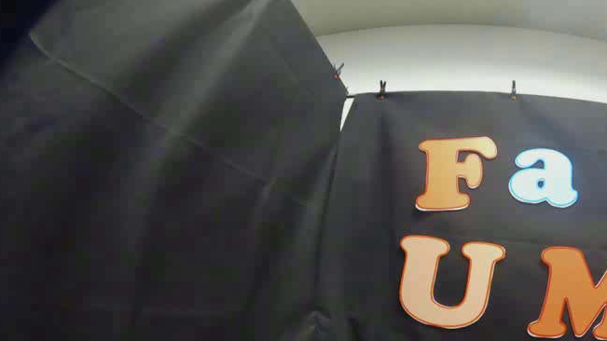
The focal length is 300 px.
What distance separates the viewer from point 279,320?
2.566 feet

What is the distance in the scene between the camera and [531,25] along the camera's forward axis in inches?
90.52

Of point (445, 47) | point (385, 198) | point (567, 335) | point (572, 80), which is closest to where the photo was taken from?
point (567, 335)

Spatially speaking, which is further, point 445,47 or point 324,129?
point 445,47

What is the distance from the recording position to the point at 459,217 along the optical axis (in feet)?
2.837

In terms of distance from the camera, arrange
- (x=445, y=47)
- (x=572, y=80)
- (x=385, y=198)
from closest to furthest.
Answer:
1. (x=385, y=198)
2. (x=572, y=80)
3. (x=445, y=47)

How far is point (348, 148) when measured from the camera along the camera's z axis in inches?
50.01

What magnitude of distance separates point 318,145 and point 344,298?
25.23 inches

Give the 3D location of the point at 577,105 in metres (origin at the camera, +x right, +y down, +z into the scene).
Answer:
(1.116, -0.398, 0.858)

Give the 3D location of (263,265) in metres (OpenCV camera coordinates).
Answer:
(-0.121, 0.283, 0.779)

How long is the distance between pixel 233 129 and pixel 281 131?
21.4 cm

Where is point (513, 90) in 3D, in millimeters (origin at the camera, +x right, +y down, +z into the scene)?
(910, -471, 1088)

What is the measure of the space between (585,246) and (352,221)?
0.821 m

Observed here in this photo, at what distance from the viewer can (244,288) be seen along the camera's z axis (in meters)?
0.697

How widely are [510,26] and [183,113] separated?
362.4 cm

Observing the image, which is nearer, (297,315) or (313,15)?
(297,315)

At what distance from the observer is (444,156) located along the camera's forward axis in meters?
1.042

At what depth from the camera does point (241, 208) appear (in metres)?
0.740

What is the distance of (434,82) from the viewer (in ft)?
8.696

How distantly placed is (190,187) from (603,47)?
12.727ft

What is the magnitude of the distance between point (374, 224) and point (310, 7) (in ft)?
11.995

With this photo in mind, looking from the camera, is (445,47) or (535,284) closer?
(535,284)

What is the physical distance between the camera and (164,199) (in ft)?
1.791
